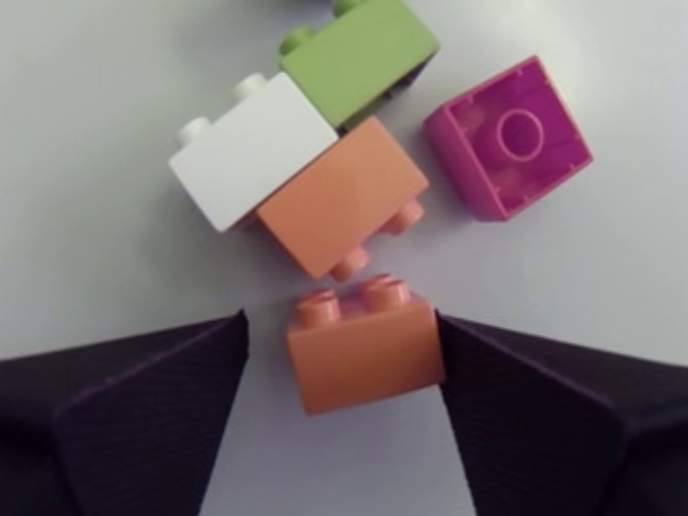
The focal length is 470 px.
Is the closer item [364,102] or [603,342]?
[364,102]

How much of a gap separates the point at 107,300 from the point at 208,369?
2.24 inches

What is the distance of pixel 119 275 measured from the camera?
12.4 centimetres

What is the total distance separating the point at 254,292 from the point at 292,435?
0.044m

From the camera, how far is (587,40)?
12.9cm

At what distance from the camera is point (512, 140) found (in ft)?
0.371

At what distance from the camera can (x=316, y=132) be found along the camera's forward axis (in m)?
0.094

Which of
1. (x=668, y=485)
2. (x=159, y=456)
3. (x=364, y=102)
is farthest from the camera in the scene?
(x=364, y=102)

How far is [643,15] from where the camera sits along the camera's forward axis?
0.131m

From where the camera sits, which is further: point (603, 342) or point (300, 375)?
point (603, 342)

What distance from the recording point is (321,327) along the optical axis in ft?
0.324

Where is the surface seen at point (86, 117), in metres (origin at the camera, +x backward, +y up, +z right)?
(-0.119, 0.039, -0.076)

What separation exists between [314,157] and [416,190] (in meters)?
0.022

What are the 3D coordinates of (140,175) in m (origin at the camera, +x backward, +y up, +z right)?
(-0.122, 0.022, -0.057)

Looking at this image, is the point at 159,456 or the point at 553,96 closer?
the point at 159,456

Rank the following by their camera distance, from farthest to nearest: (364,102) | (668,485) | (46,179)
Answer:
(46,179) → (364,102) → (668,485)

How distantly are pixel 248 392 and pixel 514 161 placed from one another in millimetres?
94

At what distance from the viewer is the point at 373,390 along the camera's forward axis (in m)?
0.100

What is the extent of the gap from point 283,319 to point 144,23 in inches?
3.78

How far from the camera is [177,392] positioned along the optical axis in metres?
0.073

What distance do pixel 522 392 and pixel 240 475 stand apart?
0.098 metres

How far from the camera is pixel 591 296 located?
135 mm

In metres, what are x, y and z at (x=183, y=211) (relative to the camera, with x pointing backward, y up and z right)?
(-0.124, 0.012, -0.044)
